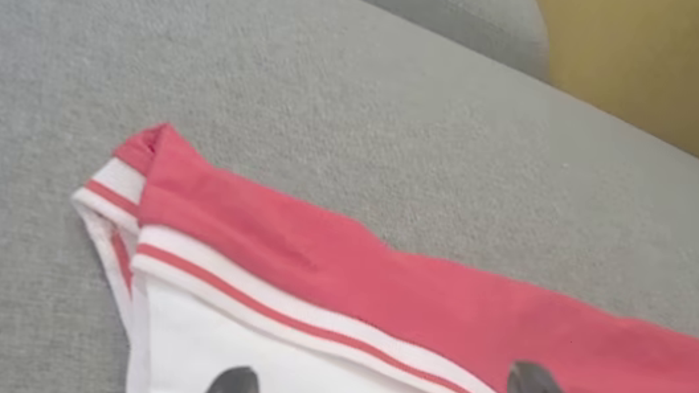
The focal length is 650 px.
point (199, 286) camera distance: 7.6 in
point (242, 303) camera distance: 7.8 in
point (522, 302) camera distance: 10.2 in
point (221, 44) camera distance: 12.1 in
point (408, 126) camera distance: 13.2 in
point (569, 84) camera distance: 30.3 in
